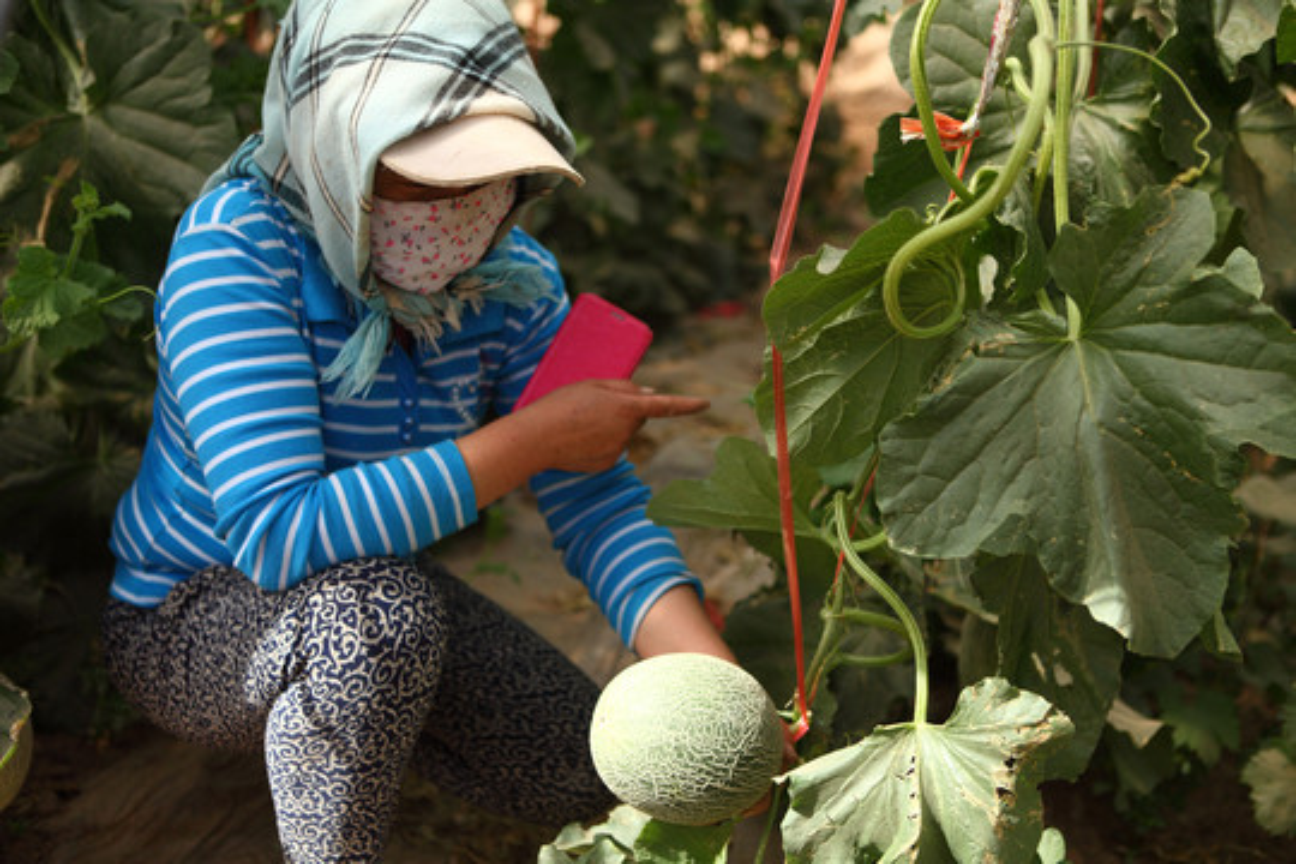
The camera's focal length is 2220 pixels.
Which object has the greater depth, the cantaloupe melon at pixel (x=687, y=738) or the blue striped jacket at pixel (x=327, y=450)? The blue striped jacket
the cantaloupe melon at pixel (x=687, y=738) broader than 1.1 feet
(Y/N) N
